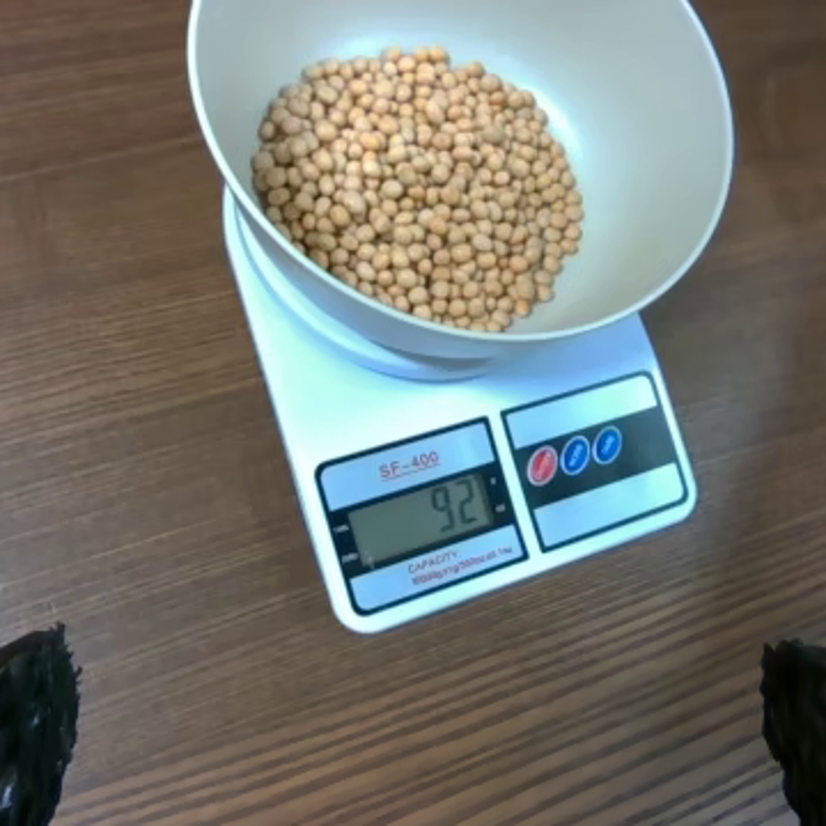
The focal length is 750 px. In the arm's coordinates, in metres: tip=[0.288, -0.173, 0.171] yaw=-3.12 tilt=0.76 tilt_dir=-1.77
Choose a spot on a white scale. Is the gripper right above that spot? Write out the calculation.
White scale: pixel (478, 478)
Spot straight below the gripper: (332, 649)
Error right in the image ~ 0.049 m
Error up in the image ~ 0.061 m
Image right, in the arm's axes = (cos(yaw), sin(yaw)) = (cos(-3.12), sin(-3.12)) = (-1.000, -0.022)
Image up, in the arm's axes = (-sin(yaw), cos(yaw)) = (0.022, -1.000)
Move = error right * image right + error up * image up = 0.049 * (-1.000, -0.022) + 0.061 * (0.022, -1.000) = (-0.048, -0.062) m
New position = tip + move = (0.288, -0.173) + (-0.048, -0.062) = (0.240, -0.235) m
Length of the move = sqrt((-0.048)**2 + (-0.062)**2) = 0.078 m
Lined up (within 0.02 m)? 0.078 >= 0.02, so no
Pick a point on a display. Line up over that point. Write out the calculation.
Display: pixel (443, 512)
Spot straight below the gripper: (332, 649)
Error right in the image ~ 0.037 m
Error up in the image ~ 0.047 m
Image right, in the arm's axes = (cos(yaw), sin(yaw)) = (cos(-3.12), sin(-3.12)) = (-1.000, -0.022)
Image up, in the arm's axes = (-sin(yaw), cos(yaw)) = (0.022, -1.000)
Move = error right * image right + error up * image up = 0.037 * (-1.000, -0.022) + 0.047 * (0.022, -1.000) = (-0.036, -0.048) m
New position = tip + move = (0.288, -0.173) + (-0.036, -0.048) = (0.252, -0.221) m
Length of the move = sqrt((-0.036)**2 + (-0.048)**2) = 0.060 m
Lined up before moving (within 0.02 m)? 0.060 >= 0.02, so no
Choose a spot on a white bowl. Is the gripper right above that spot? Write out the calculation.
White bowl: pixel (616, 65)
Spot straight below the gripper: (332, 649)
Error right in the image ~ 0.088 m
Error up in the image ~ 0.205 m
Image right, in the arm's axes = (cos(yaw), sin(yaw)) = (cos(-3.12), sin(-3.12)) = (-1.000, -0.022)
Image up, in the arm's axes = (-sin(yaw), cos(yaw)) = (0.022, -1.000)
Move = error right * image right + error up * image up = 0.088 * (-1.000, -0.022) + 0.205 * (0.022, -1.000) = (-0.083, -0.207) m
New position = tip + move = (0.288, -0.173) + (-0.083, -0.207) = (0.205, -0.380) m
Length of the move = sqrt((-0.083)**2 + (-0.207)**2) = 0.223 m
Lined up (within 0.02 m)? 0.223 >= 0.02, so no
